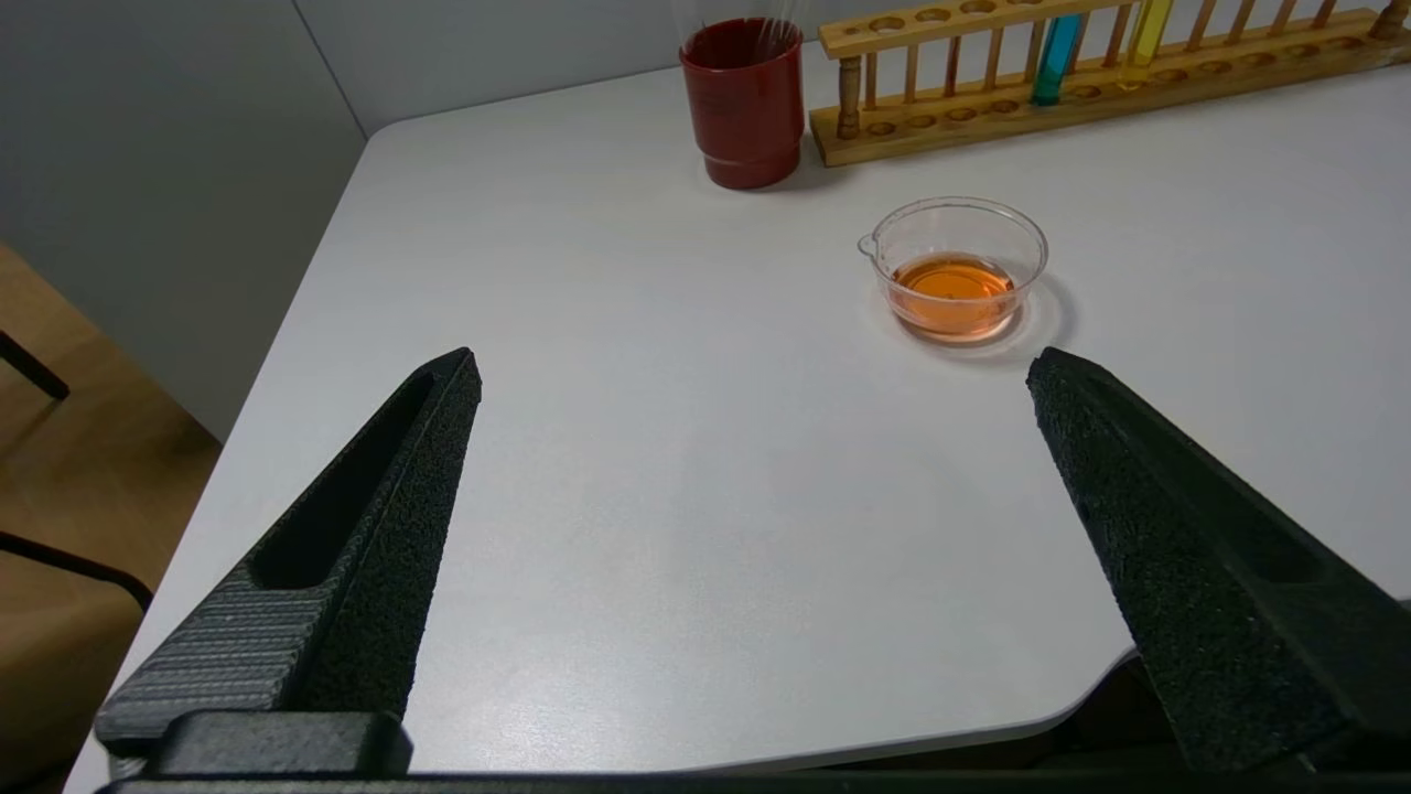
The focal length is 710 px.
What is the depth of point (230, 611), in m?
0.07
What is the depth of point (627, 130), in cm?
58.0
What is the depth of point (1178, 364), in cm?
34.1
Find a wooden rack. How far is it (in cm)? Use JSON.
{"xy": [1325, 45], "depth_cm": 48.4}
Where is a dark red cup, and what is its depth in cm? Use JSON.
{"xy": [746, 84], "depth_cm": 44.7}
